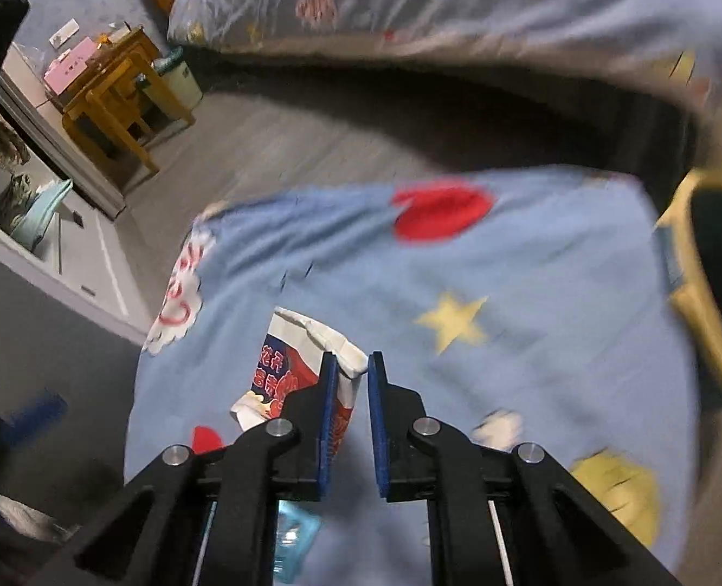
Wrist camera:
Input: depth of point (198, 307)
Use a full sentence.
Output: Along the camera's viewing axis, point (198, 307) is 0.313m out.
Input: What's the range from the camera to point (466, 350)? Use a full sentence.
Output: Point (466, 350) appears at a camera distance of 0.236m.
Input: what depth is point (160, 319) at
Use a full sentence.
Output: The estimated depth of point (160, 319) from the camera is 0.310m.
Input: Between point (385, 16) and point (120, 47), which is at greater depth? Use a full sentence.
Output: Seen from the camera, of point (385, 16) and point (120, 47) the further one is point (120, 47).
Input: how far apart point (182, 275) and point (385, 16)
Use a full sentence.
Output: The 3D distance between point (182, 275) and point (385, 16) comes to 0.589m.
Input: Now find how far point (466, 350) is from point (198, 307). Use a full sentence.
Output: Point (198, 307) and point (466, 350) are 0.257m apart.
